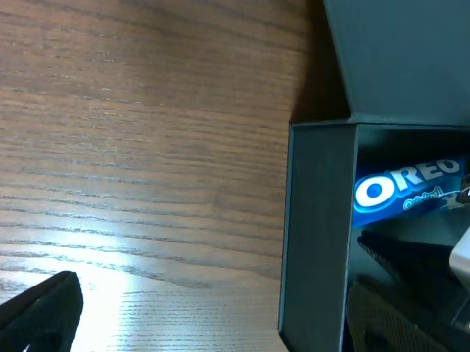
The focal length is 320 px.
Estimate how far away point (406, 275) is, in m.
0.199
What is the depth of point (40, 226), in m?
0.228
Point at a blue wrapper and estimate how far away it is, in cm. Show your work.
Position in the image: (447, 184)
Edge pixels: (431, 162), (440, 209)
Size in pixels = √((440 − 431)² + (209 − 162)²) = 48 px
Actual size ≈ 3.7 cm
Depth = focal length × actual size ÷ size in pixels = 320 × 3.7 ÷ 48 = 24.7 cm
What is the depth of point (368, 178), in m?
0.224
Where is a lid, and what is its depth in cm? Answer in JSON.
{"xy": [430, 53], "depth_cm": 19.7}
